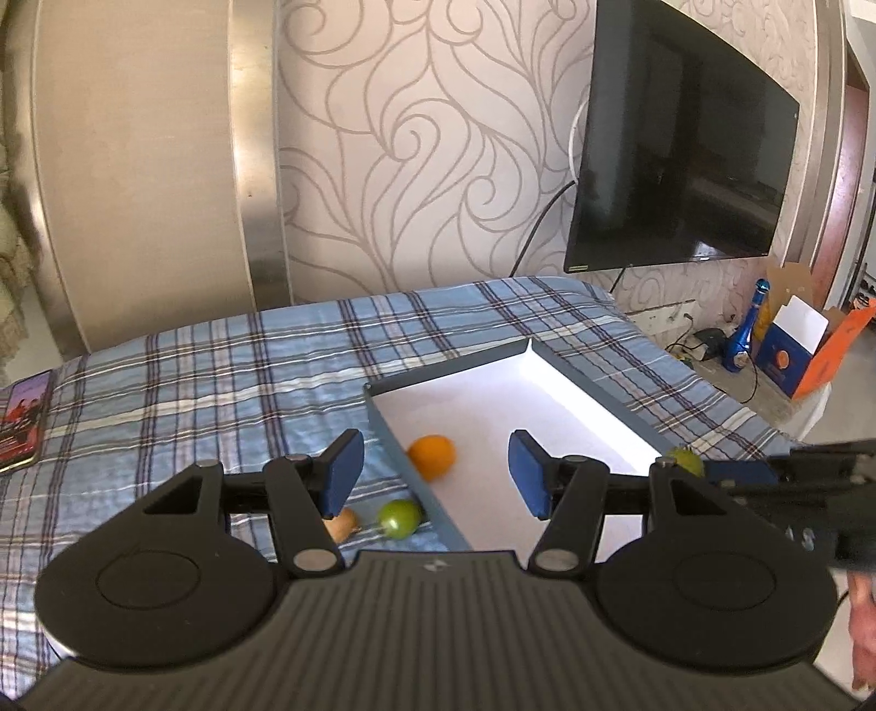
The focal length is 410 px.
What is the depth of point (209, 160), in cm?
40.8
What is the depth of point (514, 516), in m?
0.264
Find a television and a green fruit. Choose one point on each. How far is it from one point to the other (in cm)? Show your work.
Television: at (685, 147), depth: about 62.5 cm
Green fruit: at (399, 518), depth: about 24.3 cm
Offset across the image: about 71.2 cm
Depth offset = 62.5 - 24.3 = 38.2 cm
Straight-line distance = sqrt(offset across the image^2 + depth offset^2) = sqrt(71.2^2 + 38.2^2) = 80.8 cm
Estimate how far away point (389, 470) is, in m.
0.299
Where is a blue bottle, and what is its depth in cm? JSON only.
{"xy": [741, 338], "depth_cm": 101.5}
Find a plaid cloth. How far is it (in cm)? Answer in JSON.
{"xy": [219, 383], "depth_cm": 36.9}
